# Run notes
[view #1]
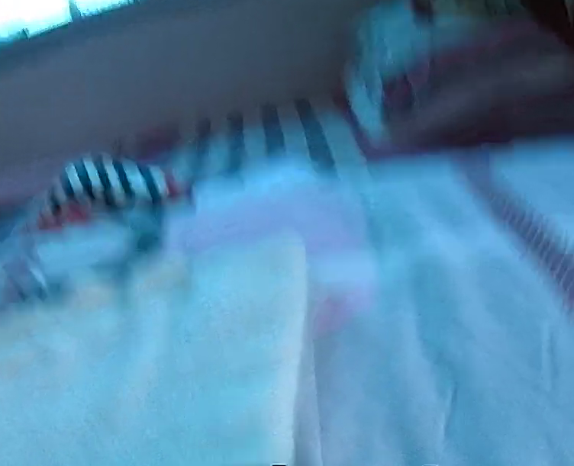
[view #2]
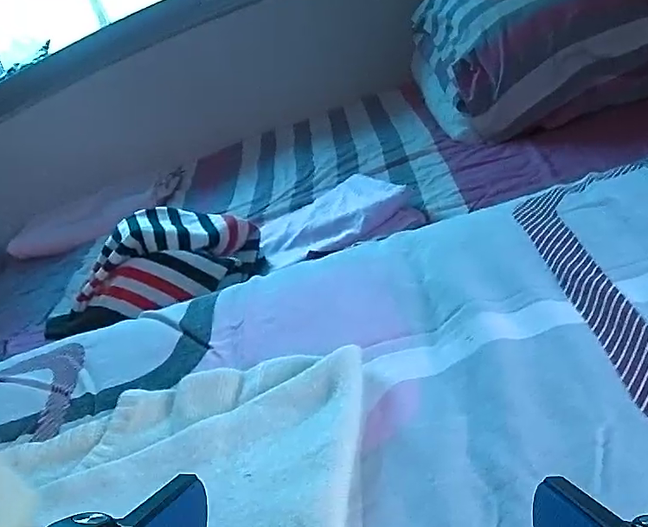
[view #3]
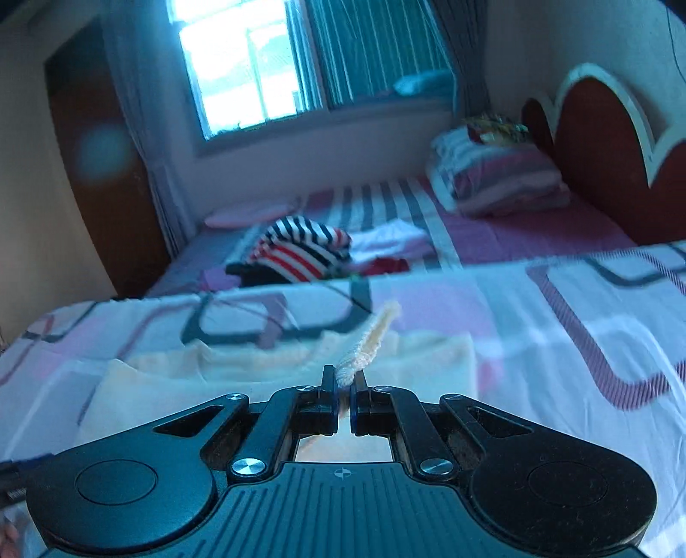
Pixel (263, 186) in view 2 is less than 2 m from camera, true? Yes.
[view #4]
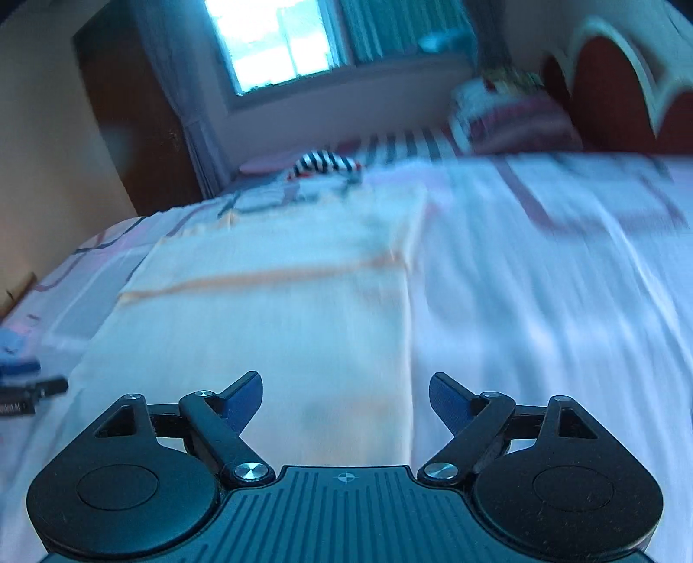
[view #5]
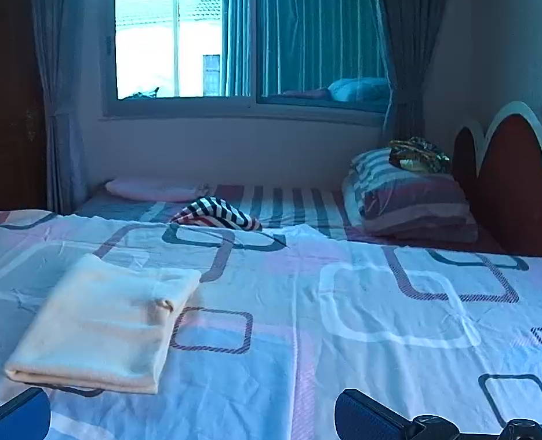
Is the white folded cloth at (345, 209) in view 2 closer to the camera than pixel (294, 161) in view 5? Yes.
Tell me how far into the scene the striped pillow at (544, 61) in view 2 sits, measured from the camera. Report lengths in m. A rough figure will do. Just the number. 1.15
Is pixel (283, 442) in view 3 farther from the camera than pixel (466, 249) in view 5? No.
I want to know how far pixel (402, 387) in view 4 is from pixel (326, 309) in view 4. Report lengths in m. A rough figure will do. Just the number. 0.10
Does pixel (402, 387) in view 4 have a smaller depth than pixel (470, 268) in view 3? Yes.
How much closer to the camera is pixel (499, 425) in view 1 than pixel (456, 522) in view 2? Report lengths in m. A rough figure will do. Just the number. 0.04
